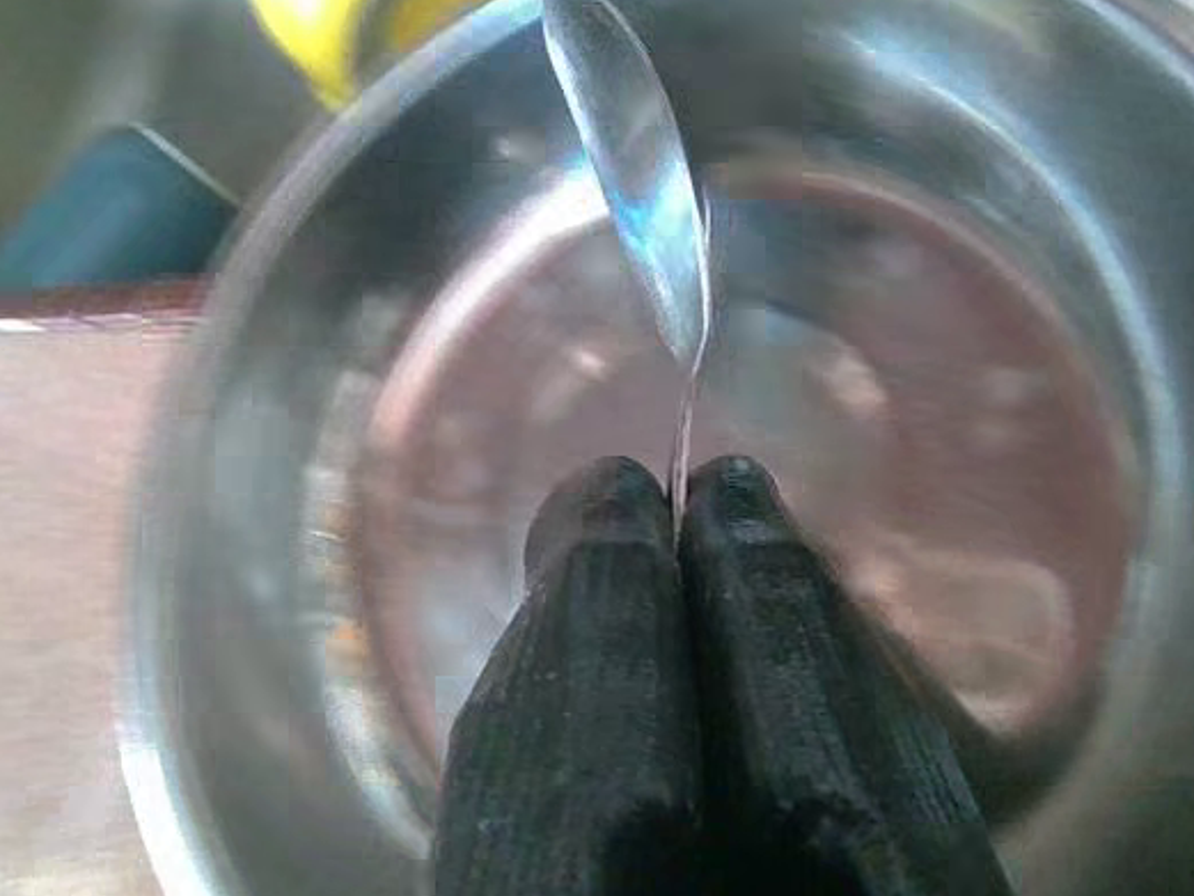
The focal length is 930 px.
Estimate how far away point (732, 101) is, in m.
0.14
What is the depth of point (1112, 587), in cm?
11.8
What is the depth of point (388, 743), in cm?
14.3
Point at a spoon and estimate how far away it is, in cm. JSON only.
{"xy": [633, 161], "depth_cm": 12.1}
